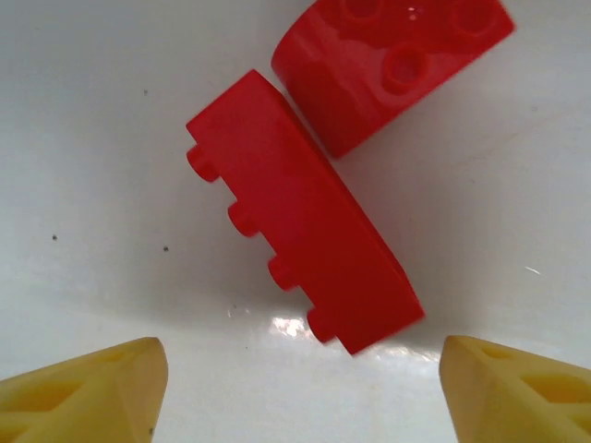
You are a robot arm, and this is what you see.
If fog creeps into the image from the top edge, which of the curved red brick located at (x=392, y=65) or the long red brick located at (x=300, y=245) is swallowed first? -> the curved red brick
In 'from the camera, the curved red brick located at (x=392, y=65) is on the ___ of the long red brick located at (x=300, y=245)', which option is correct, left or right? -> right
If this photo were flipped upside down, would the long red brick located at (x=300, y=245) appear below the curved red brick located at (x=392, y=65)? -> no
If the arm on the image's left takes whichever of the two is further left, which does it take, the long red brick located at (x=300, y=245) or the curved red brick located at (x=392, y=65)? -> the long red brick
